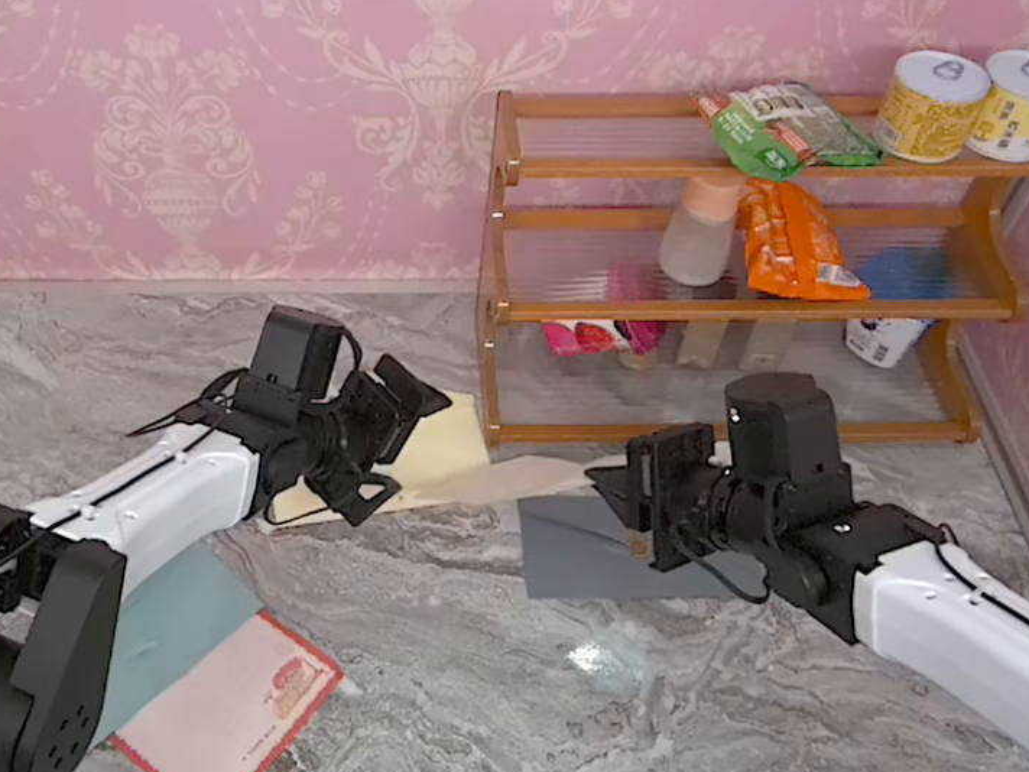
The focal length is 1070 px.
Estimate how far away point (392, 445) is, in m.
0.861
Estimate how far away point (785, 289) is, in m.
0.986
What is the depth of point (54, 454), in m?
1.086
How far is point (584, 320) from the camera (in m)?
1.090
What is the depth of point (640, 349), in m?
1.071
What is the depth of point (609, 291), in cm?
105.4
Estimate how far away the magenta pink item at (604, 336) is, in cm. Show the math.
Real size ≈ 11.7 cm
Edges: (545, 336), (662, 336)
Apparent size = 662 - 545 = 117 px
Depth = focal length × real size / apparent size = 1070 × 11.7 / 117 = 107.0 cm
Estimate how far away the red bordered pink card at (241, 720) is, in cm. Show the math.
Real size ≈ 11.1 cm
Edges: (193, 679), (289, 760)
Apparent size = √((289 - 193)² + (760 - 679)²) = 126 px
Depth = focal length × real size / apparent size = 1070 × 11.1 / 126 = 94.3 cm
